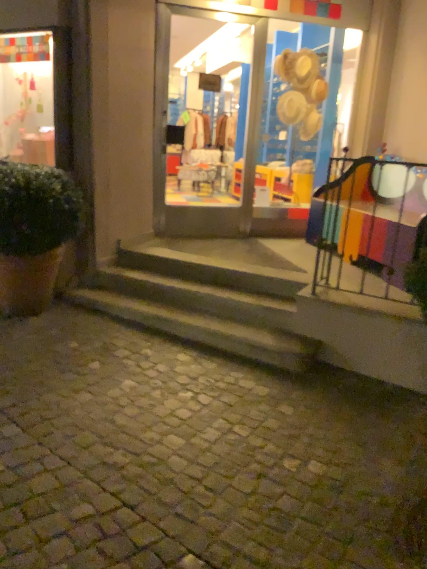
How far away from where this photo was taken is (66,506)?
1737mm

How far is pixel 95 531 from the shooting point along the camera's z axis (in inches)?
64.8

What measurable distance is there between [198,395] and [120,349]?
2.27ft

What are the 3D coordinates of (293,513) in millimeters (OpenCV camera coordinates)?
(308, 896, 1814)

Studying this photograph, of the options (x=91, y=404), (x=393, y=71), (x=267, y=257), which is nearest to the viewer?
(x=91, y=404)

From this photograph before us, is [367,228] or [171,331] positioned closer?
[171,331]

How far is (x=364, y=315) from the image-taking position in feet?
9.43

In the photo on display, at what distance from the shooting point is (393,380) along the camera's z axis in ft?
9.39

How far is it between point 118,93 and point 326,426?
2886 millimetres

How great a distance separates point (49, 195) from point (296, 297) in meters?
1.74

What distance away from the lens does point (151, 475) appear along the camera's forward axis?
1.94 metres

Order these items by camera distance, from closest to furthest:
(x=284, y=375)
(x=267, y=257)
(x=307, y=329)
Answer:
(x=284, y=375)
(x=307, y=329)
(x=267, y=257)

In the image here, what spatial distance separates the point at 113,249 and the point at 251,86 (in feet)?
6.90

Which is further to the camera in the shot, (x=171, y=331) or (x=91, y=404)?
(x=171, y=331)

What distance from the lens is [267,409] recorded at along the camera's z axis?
2490 millimetres

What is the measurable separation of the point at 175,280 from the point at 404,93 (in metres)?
2.79

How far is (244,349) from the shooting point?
9.89ft

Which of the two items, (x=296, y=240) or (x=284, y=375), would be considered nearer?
(x=284, y=375)

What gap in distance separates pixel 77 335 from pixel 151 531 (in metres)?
1.67

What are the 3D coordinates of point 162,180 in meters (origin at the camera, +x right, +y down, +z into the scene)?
(-0.49, -0.96, 4.66)

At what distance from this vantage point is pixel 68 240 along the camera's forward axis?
11.5 feet

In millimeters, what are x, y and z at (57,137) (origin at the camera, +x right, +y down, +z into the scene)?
(-1172, -1064, 3607)

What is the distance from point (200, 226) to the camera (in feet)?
16.0
